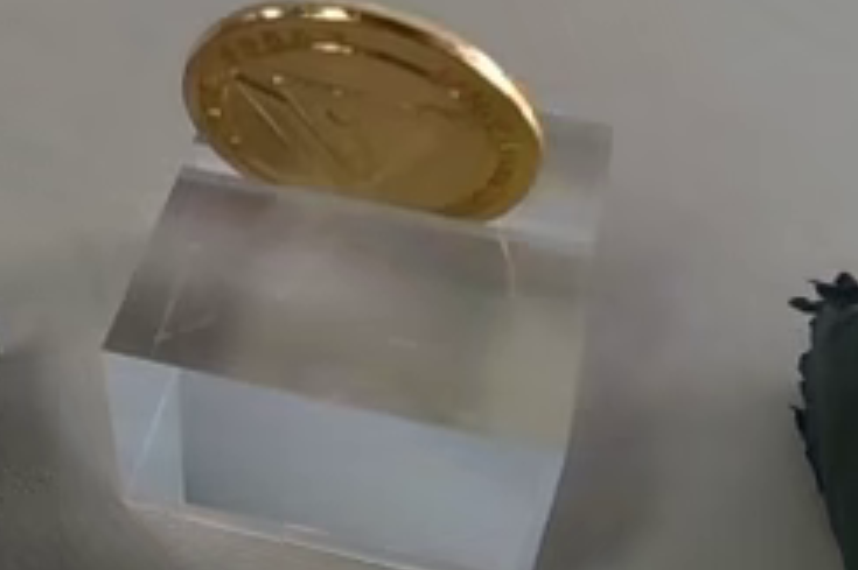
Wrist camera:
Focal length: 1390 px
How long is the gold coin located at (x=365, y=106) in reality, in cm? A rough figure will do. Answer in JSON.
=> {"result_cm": 3}
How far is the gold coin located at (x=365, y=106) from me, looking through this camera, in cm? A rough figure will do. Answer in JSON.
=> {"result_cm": 10}
